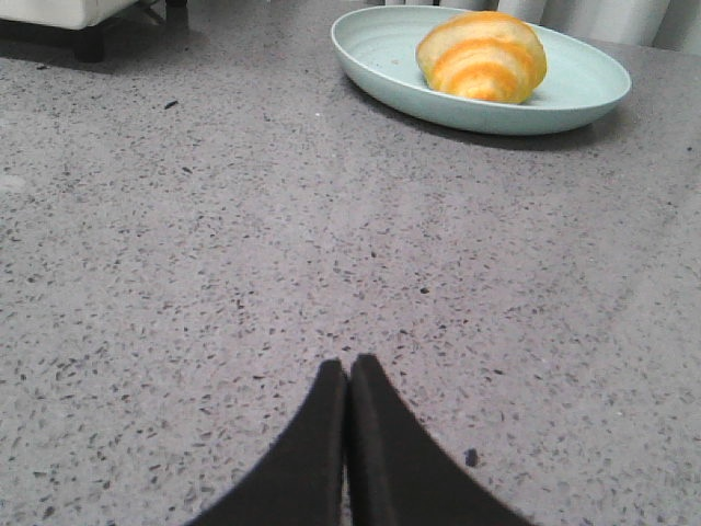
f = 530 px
What forward distance along the gripper's pointing direction separates the fingertips from the bread? (in inches) -> 9.5
What forward distance along the gripper's pointing direction separates the fingertips from the plate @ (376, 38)? (in inches) -> 13.9
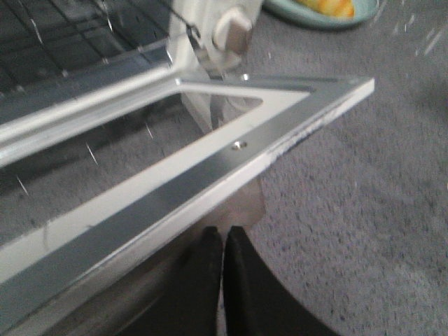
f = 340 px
What forward distance along the gripper's pointing direction separates the fingertips from the teal plate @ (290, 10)? (in inches) -> 13.8
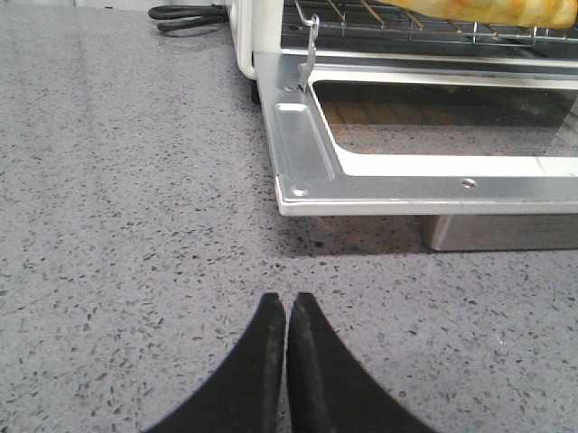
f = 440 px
What forward distance along the gripper's pointing direction separates the fingertips from the bread? (in inches) -> 7.0
